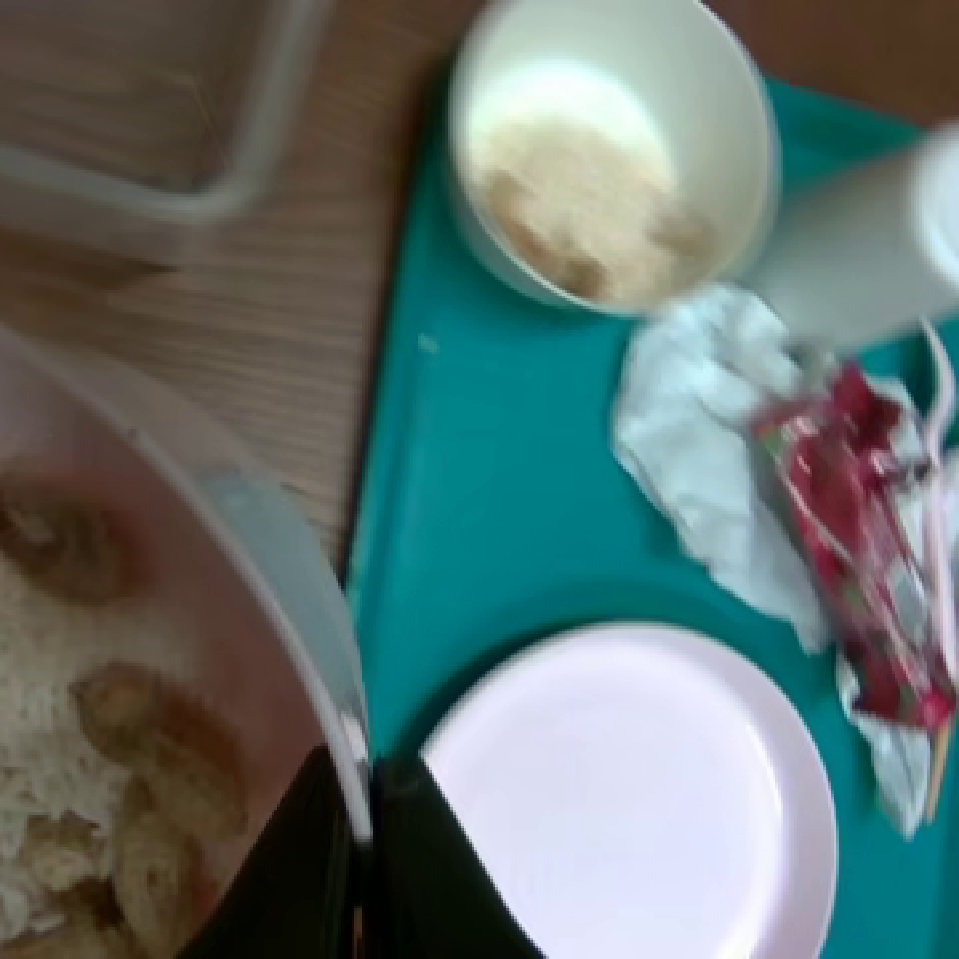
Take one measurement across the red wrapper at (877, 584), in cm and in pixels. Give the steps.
Real size ~ 12.6 cm
Edge pixels: (823, 393), (918, 726)
Size in pixels = sqrt((918 - 823)**2 + (726 - 393)**2) = 346 px
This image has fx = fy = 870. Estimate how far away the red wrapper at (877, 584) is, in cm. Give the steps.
Depth = focal length * real size / size in pixels = 870 * 12.6 / 346 = 31.7 cm
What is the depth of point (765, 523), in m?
0.345
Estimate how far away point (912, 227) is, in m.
0.280
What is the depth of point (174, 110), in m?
0.306
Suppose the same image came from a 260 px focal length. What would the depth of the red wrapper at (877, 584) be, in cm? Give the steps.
Depth = focal length * real size / size in pixels = 260 * 12.6 / 346 = 9.5 cm
